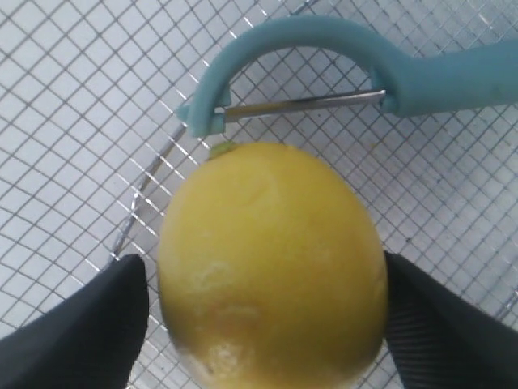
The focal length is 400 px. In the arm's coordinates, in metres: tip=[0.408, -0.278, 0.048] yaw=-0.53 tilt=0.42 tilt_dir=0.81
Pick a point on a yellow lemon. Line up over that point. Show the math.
Yellow lemon: pixel (272, 267)
Spot straight below the gripper: (263, 283)
Error right in the image ≈ -0.003 m
Error up in the image ≈ 0.011 m
Image right, in the arm's axes = (cos(yaw), sin(yaw)) = (cos(-0.53), sin(-0.53)) = (0.863, -0.506)
Image up, in the arm's axes = (-sin(yaw), cos(yaw)) = (0.506, 0.863)
Move = error right · image right + error up · image up = -0.003 · (0.863, -0.506) + 0.011 · (0.506, 0.863) = (0.003, 0.011) m
New position = tip + move = (0.408, -0.278) + (0.003, 0.011) = (0.411, -0.267) m
Distance to move = √(0.003² + 0.011²) = 0.011 m
Lined up to begin with (within 0.02 m)? 0.011 < 0.02, so yes
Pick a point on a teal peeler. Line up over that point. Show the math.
Teal peeler: pixel (388, 68)
Spot straight below the gripper: (263, 283)
Error right in the image ≈ 0.037 m
Error up in the image ≈ 0.063 m
Image right, in the arm's axes = (cos(yaw), sin(yaw)) = (cos(-0.53), sin(-0.53)) = (0.863, -0.506)
Image up, in the arm's axes = (-sin(yaw), cos(yaw)) = (0.506, 0.863)
Move = error right · image right + error up · image up = 0.037 · (0.863, -0.506) + 0.063 · (0.506, 0.863) = (0.064, 0.036) m
New position = tip + move = (0.408, -0.278) + (0.064, 0.036) = (0.472, -0.242) m
Distance to move = √(0.064² + 0.036²) = 0.073 m
Lined up to begin with (within 0.02 m)? 0.073 ≥ 0.02, so no
